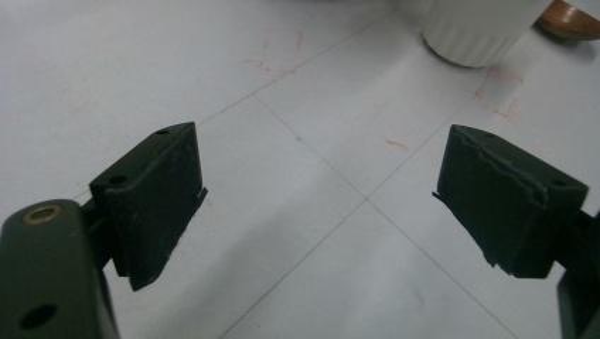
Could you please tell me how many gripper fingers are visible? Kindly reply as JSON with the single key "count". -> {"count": 2}
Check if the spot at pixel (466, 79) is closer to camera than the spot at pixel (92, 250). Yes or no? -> No.
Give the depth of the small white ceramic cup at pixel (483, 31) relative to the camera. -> Roughly 18.7cm.
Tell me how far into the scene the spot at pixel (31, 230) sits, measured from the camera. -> Roughly 6.1cm.
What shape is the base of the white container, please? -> Round
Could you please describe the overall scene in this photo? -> A pair of dark gripper fingers reaches in from the left and right over a pale, flat surface marked with thin straight lines and a few reddish-orange marks. Near the top right stands a white, ridged container, with part of a brown, shiny object beside it at the edge of the view.
